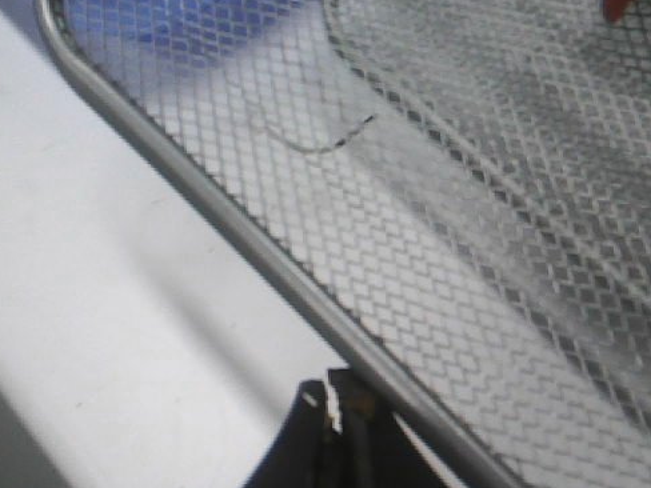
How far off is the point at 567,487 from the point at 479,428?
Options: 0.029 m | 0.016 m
0.029 m
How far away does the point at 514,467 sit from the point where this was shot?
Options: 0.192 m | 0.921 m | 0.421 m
0.192 m
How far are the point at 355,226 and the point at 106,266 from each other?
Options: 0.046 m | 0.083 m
0.083 m
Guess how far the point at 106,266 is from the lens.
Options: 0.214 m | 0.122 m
0.214 m
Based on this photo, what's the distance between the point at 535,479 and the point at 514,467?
0.007 m
